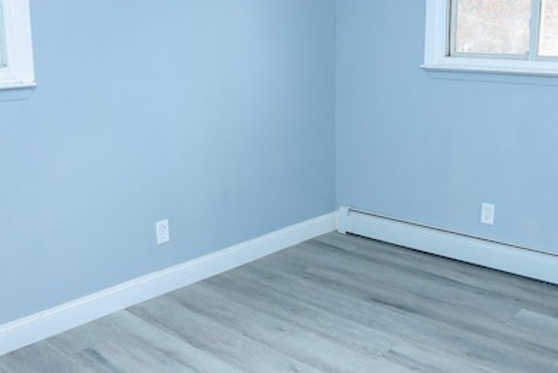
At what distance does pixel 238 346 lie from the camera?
2.90 m

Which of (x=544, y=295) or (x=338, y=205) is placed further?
(x=338, y=205)

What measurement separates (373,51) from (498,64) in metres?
0.86

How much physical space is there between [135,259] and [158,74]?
0.99 meters

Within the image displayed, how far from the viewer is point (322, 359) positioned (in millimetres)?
2779

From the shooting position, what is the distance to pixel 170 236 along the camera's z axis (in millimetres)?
3440

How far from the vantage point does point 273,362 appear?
9.06 ft

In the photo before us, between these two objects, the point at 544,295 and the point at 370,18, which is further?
the point at 370,18

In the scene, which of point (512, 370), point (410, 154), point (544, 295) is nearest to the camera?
point (512, 370)

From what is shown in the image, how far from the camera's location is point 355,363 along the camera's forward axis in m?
2.74

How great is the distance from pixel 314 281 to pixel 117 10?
72.4 inches

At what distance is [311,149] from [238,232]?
0.82 m

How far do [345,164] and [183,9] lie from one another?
5.48 feet

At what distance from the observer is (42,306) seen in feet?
9.71

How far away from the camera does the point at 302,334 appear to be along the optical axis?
3.00 metres

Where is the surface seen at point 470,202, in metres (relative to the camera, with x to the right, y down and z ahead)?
(1.18, 0.10, 3.76)

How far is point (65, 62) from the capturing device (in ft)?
9.30

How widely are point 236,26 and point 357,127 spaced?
45.6 inches

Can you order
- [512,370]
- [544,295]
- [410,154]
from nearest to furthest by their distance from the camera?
[512,370], [544,295], [410,154]

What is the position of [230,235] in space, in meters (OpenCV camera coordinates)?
(-0.29, 0.30, 3.77)

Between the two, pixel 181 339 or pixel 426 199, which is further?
pixel 426 199

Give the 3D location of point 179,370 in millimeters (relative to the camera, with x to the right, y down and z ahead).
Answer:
(-428, 789, 2700)

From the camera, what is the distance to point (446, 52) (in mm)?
3750
